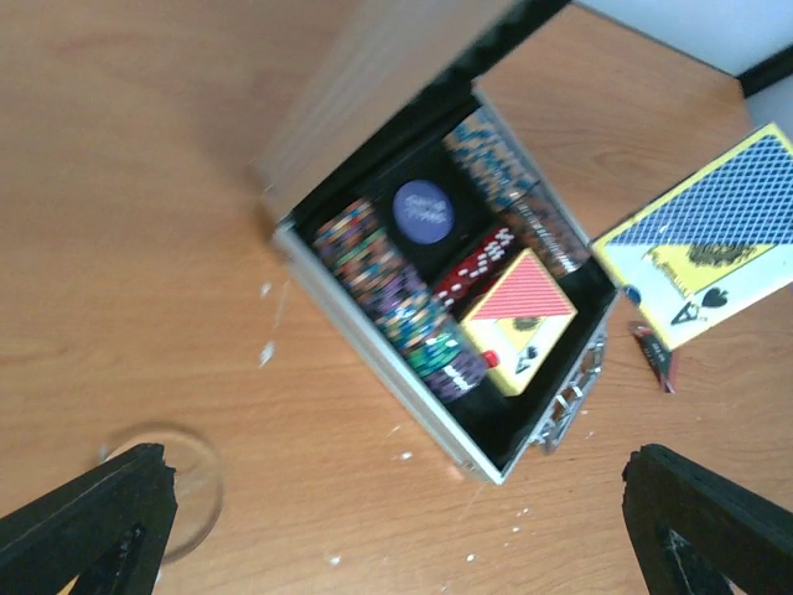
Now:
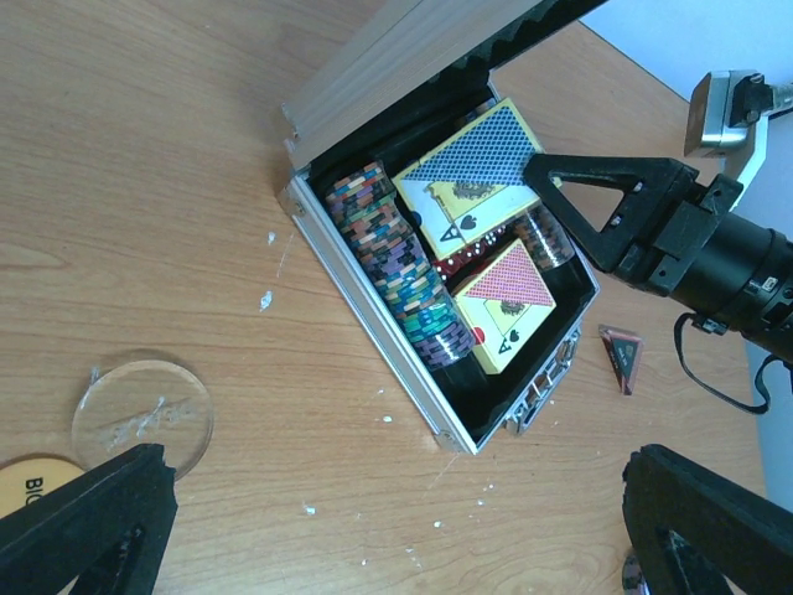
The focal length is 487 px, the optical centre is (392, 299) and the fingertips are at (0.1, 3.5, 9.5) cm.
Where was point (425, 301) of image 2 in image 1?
[428, 335]
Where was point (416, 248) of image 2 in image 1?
[413, 280]
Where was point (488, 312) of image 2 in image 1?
[501, 333]
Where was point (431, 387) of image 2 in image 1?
[447, 419]
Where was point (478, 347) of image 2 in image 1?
[493, 371]
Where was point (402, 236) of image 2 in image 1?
[396, 270]
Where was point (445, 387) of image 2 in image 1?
[461, 417]
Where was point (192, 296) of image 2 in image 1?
[192, 362]
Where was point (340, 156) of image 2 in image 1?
[323, 198]
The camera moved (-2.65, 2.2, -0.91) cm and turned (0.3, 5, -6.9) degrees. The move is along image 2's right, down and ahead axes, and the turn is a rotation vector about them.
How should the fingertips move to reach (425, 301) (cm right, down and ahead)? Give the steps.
Match in image 1: (428, 335)
Lens distortion: small
Corrected for the turn = (428, 335) rotated by (-0.3, -5, 6.9) degrees = (381, 339)
Shift in x = 381 - 425 = -44 px
Pixels from centre = 381 - 392 = -11 px
Depth = (focal length * move right - pixels from centre * move ahead) / shift = (487 * (-2.65) - (-11) * (-0.91)) / (-44) = (-1290.55 - 10.01) / (-44) = -1300.56 / (-44) = 29.6 cm
Right of the camera = (x - centre x) * depth / focal length = (425 - 392) * 29.6 / 487 = 2.0 cm
Down from the camera = (y - centre y) * depth / focal length = (301 - 299) * 29.6 / 487 = 0.1 cm
From the fingertips = (right, down, depth) - fingertips = (2.0, 0.1, 29.6) - (0.1, 3.5, 9.5) = (1.9, -3.4, 20.1) cm
If I closed now, would that point be between the fingertips? no
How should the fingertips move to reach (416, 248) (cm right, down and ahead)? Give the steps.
Match in image 1: (413, 280)
Lens distortion: small
Corrected for the turn = (413, 280) rotated by (-0.3, -5, 6.9) degrees = (373, 283)
Shift in x = 373 - 416 = -43 px
Pixels from centre = 373 - 392 = -19 px
Depth = (focal length * move right - pixels from centre * move ahead) / shift = (487 * (-2.65) - (-19) * (-0.91)) / (-43) = (-1290.55 - 17.29) / (-43) = -1307.84 / (-43) = 30.4 cm
Right of the camera = (x - centre x) * depth / focal length = (416 - 392) * 30.4 / 487 = 1.5 cm
Down from the camera = (y - centre y) * depth / focal length = (248 - 299) * 30.4 / 487 = -3.2 cm
From the fingertips = (right, down, depth) - fingertips = (1.5, -3.2, 30.4) - (0.1, 3.5, 9.5) = (1.4, -6.7, 20.9) cm
If I closed now, would that point be between the fingertips? no
